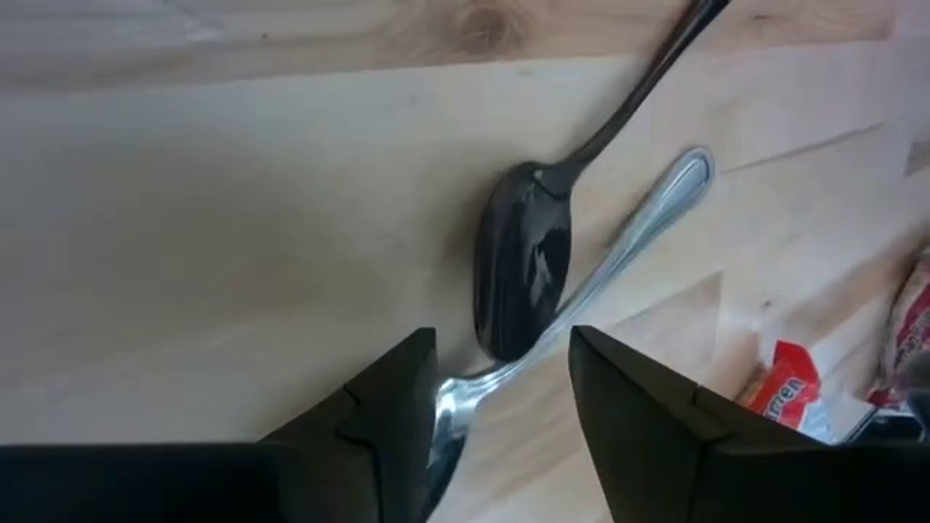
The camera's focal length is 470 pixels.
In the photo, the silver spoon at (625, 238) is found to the right of the gripper.
